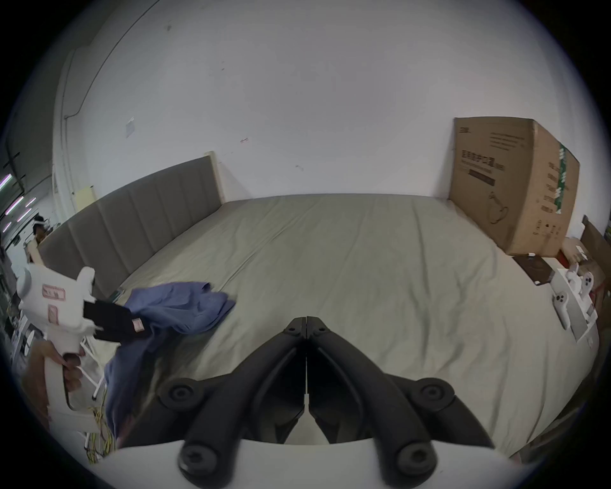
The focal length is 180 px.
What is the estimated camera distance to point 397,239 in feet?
1.76

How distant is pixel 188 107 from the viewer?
864 millimetres

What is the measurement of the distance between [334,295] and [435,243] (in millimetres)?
396

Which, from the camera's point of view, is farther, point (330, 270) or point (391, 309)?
point (330, 270)

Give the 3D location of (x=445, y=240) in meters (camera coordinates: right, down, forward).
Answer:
(0.480, -0.016, 0.499)

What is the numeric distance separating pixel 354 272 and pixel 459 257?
0.34 m

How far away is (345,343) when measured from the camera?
75 mm

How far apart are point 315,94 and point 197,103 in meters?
0.82

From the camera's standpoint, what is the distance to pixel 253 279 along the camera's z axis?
45.4 cm

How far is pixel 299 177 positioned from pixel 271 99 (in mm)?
510

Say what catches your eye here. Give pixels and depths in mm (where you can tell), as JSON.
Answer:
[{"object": "large cardboard box", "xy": [515, 188]}, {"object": "shirt", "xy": [184, 306], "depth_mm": 353}]

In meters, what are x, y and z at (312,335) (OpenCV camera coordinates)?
(0.003, 0.046, 0.085)

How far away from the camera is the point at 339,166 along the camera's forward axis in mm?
947

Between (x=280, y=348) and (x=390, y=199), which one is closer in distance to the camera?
(x=280, y=348)

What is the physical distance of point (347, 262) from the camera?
18.71 inches

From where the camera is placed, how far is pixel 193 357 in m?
0.27

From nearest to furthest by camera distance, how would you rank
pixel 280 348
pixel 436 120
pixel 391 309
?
pixel 280 348, pixel 391 309, pixel 436 120

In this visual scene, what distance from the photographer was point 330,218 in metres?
0.72
